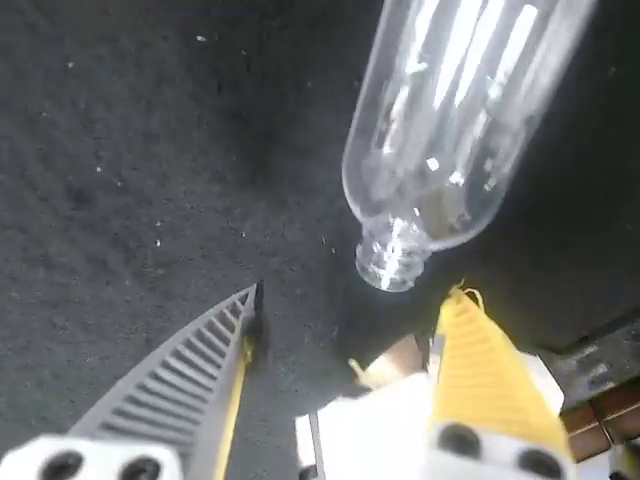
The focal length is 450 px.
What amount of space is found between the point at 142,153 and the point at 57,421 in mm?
130

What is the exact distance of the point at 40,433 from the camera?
0.195 meters

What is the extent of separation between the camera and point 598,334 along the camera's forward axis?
0.186m

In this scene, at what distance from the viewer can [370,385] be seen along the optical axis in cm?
18.6

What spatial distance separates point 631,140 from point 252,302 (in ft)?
0.426

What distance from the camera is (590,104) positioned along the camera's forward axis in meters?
0.138

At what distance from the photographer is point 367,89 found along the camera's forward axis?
12.8 cm

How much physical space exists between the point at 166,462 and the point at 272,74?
0.100 m

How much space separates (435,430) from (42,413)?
17.8cm

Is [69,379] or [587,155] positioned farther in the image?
[69,379]

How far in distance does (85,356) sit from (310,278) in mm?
93

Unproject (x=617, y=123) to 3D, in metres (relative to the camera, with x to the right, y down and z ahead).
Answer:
(0.096, -0.035, 0.142)

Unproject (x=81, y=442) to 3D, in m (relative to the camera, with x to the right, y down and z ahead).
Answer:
(-0.037, 0.034, 0.074)

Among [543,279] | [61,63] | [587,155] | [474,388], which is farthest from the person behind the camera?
[543,279]

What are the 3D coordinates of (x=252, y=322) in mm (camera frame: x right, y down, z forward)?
(-15, 23, 118)

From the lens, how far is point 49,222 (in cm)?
14.6

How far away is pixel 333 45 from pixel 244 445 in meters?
0.175

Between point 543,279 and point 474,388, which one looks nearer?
point 474,388

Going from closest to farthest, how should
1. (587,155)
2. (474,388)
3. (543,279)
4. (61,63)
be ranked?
(474,388) < (61,63) < (587,155) < (543,279)

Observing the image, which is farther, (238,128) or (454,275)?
(454,275)

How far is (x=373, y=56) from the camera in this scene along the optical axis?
0.411ft

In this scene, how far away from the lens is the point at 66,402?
0.616 feet

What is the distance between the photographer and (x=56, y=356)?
175mm
